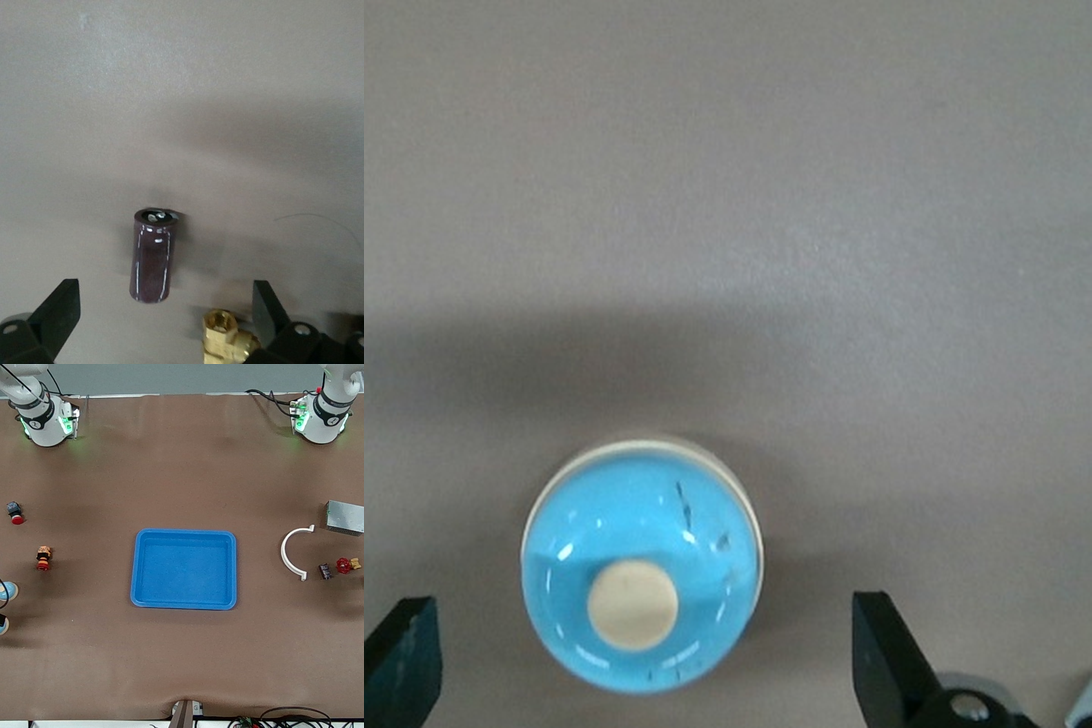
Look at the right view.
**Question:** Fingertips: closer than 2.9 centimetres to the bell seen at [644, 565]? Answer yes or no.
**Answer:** Yes.

